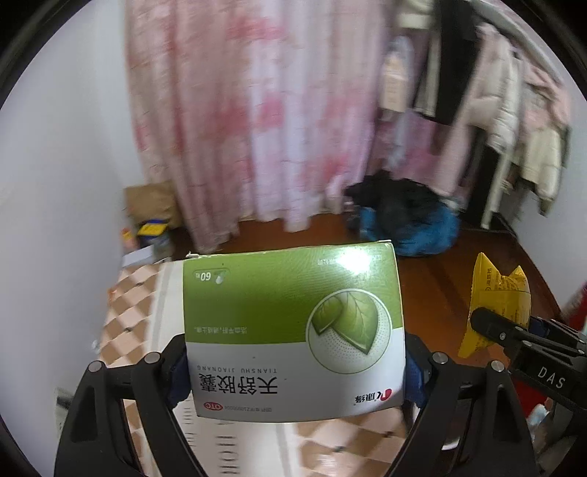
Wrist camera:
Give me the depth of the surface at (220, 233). Maybe 43.4 inches.
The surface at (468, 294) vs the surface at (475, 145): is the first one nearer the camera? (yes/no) no
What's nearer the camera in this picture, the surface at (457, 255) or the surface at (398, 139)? The surface at (398, 139), it seems.
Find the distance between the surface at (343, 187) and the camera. 47.9 inches, roughly.
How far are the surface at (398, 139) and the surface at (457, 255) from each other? They're about 31.9 inches apart.
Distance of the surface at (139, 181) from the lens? The surface at (139, 181) sits about 37.0 inches away.
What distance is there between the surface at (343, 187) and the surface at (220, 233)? Close to 28.1 inches.
